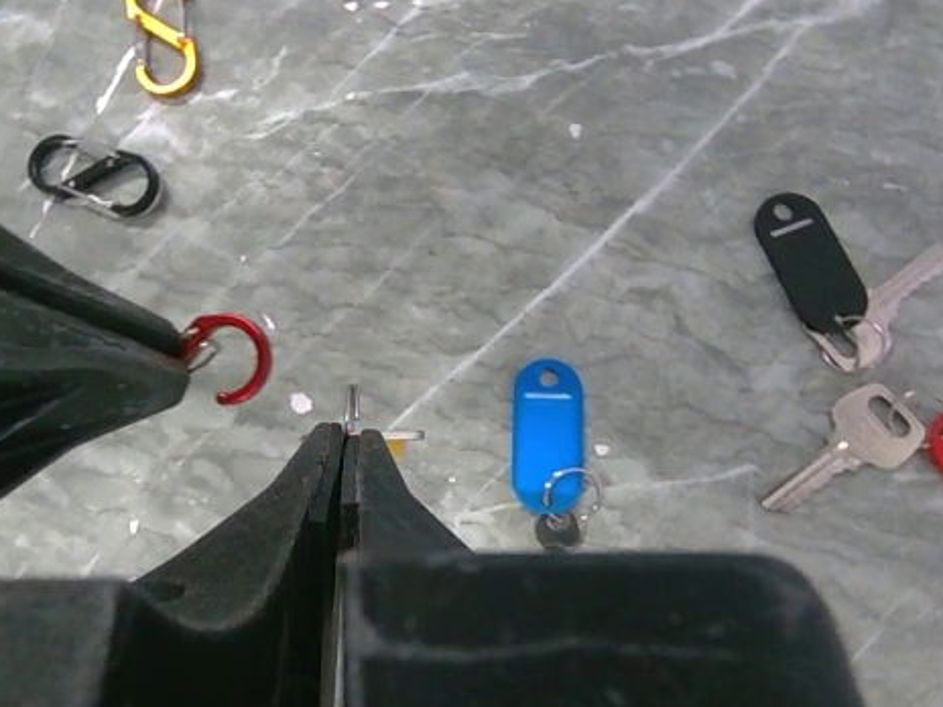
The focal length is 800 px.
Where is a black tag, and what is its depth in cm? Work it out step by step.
Position in the image: (818, 275)
Endpoints: (778, 196), (844, 329)
Span in the image = √((844 − 778)² + (329 − 196)²) = 148 px
Actual span ≈ 4.8 cm
Distance from the camera = focal length × actual span / span in the image = 800 × 4.8 / 148 = 25.9 cm
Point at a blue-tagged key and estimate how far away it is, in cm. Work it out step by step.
Position in the image: (547, 391)
Endpoints: (549, 360), (549, 512)
Span in the image = 512 − 360 = 152 px
Actual span ≈ 4.8 cm
Distance from the camera = focal length × actual span / span in the image = 800 × 4.8 / 152 = 25.3 cm
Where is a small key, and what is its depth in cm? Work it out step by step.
Position in the image: (862, 441)
Endpoints: (795, 507), (899, 404)
Span in the image = √((899 − 795)² + (507 − 404)²) = 146 px
Actual span ≈ 4.5 cm
Distance from the camera = focal length × actual span / span in the image = 800 × 4.5 / 146 = 24.7 cm
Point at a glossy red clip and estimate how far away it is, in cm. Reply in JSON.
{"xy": [208, 322], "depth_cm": 19.4}
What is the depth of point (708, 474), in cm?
24.8
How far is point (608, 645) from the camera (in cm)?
3.2
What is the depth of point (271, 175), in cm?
28.1
